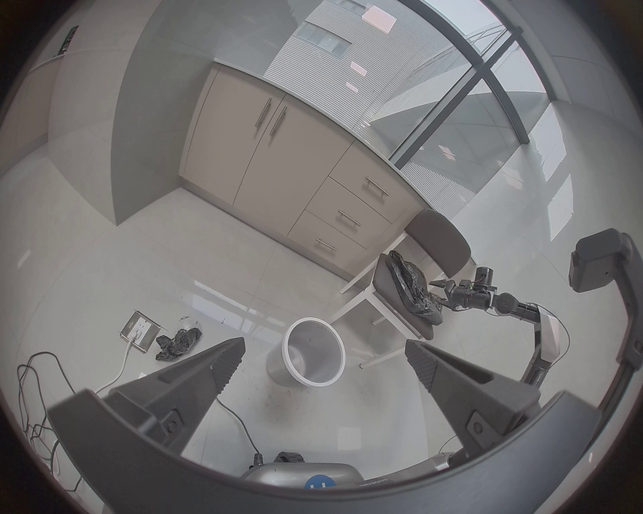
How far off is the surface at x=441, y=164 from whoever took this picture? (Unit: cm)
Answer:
Roughly 113.1 cm.
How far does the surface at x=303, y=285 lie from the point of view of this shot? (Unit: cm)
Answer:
Its depth is about 102.2 cm.
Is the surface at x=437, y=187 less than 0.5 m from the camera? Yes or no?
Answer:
no
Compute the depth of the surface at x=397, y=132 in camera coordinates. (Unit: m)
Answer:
It's roughly 1.030 m from the lens.
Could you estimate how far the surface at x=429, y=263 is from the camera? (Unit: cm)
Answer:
Roughly 109.3 cm.
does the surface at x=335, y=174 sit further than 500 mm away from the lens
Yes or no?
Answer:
yes
